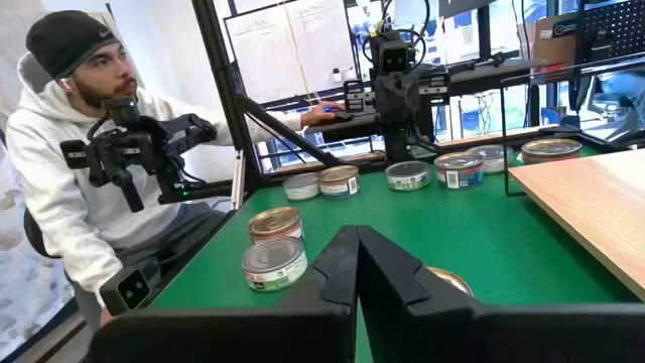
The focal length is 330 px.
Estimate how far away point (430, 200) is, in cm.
55.9
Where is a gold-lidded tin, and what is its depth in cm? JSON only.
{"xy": [276, 223], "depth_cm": 50.6}
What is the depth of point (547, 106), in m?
2.613
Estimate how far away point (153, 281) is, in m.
0.470
